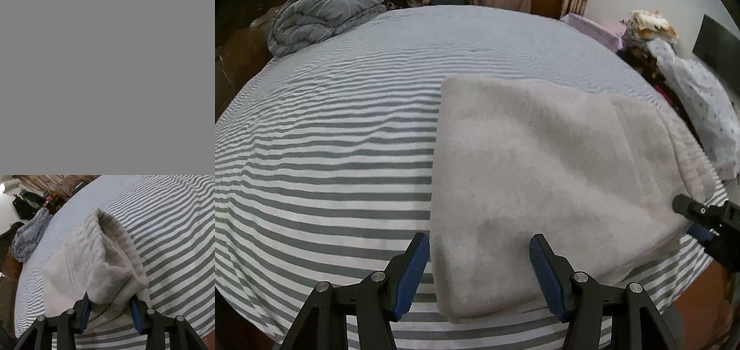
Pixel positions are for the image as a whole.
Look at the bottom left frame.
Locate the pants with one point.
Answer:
(108, 258)

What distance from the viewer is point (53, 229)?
2.420 ft

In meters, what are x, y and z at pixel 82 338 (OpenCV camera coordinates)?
(-0.051, 0.149, 0.158)

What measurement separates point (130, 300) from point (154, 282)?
6.4 centimetres

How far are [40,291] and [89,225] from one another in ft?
1.28

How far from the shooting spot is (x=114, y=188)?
0.41m

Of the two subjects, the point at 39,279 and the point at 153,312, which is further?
the point at 39,279

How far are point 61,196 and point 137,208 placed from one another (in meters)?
3.49

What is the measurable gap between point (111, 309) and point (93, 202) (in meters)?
0.51

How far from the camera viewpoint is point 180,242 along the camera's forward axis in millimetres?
138

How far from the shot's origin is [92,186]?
75.6 cm

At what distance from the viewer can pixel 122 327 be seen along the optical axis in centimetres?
13.0

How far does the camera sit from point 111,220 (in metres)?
0.16

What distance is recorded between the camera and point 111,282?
89mm

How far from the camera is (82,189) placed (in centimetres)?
103.7

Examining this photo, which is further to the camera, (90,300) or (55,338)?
(55,338)

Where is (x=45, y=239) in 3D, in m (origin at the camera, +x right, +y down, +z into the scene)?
(-0.528, -0.198, 0.743)

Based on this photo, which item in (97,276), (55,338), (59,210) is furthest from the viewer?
(59,210)
